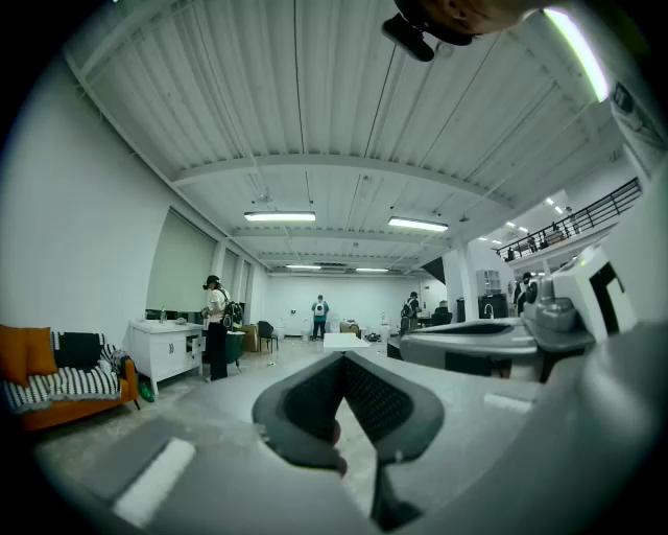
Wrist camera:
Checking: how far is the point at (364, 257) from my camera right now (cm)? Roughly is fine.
472 centimetres.
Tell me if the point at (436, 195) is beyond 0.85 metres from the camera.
Yes.
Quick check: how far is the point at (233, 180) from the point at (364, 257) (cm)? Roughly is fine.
381 centimetres.
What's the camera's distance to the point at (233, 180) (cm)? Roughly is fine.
178 centimetres.
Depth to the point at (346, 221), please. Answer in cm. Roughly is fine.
295 centimetres.
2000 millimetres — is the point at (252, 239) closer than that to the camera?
No.
